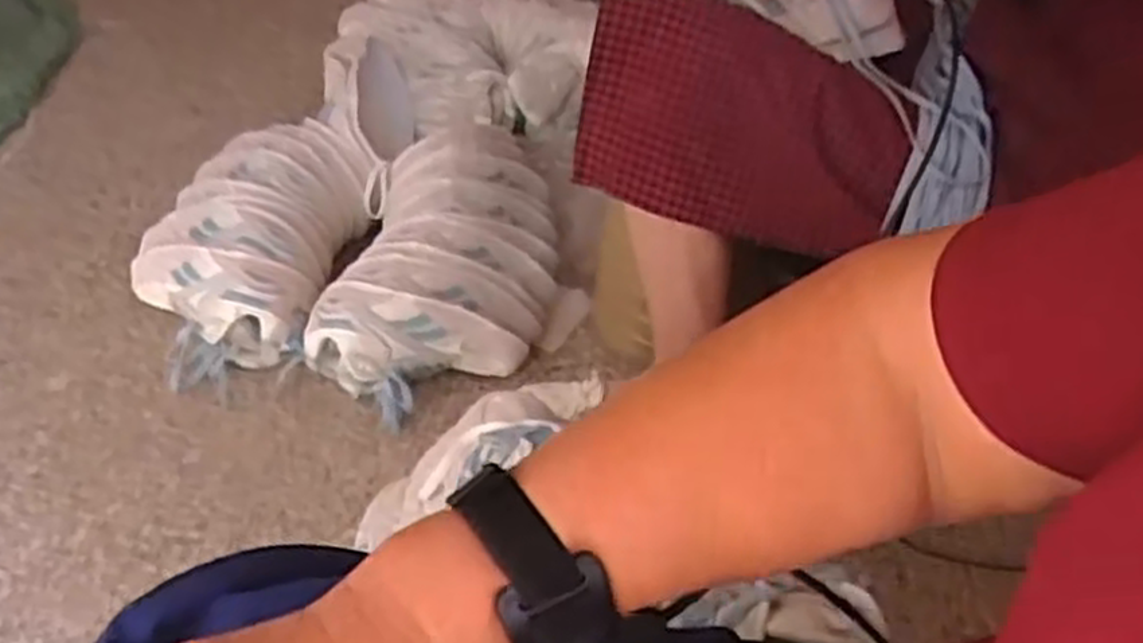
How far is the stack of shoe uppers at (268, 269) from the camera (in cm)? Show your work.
Edges: (326, 123), (171, 387)
Physical span ≈ 34.5 cm
Span in pixels = √((326 - 171)² + (387 - 123)²) = 306 px
Focal length ≈ 1060 px
Depth = focal length × physical span / span in pixels = 1060 × 34.5 / 306 = 119.5 cm
